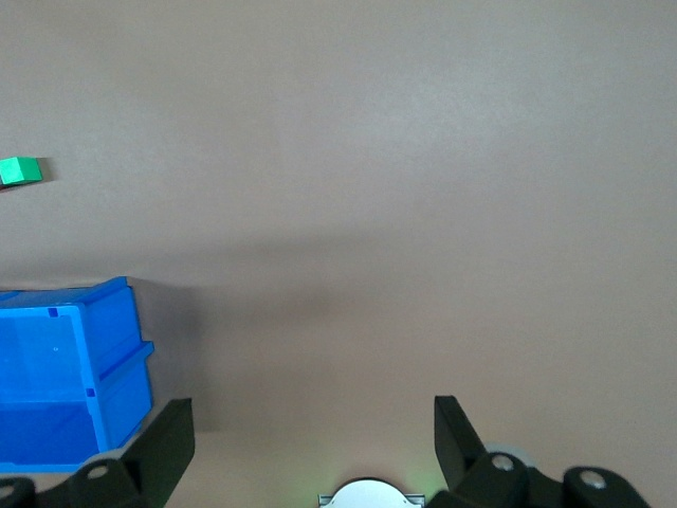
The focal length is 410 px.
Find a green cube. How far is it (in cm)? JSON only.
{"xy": [17, 169], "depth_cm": 59.3}
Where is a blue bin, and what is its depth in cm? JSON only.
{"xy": [76, 401], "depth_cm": 71.9}
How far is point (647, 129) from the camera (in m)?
0.552
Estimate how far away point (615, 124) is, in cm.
55.4
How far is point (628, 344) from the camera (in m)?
0.619
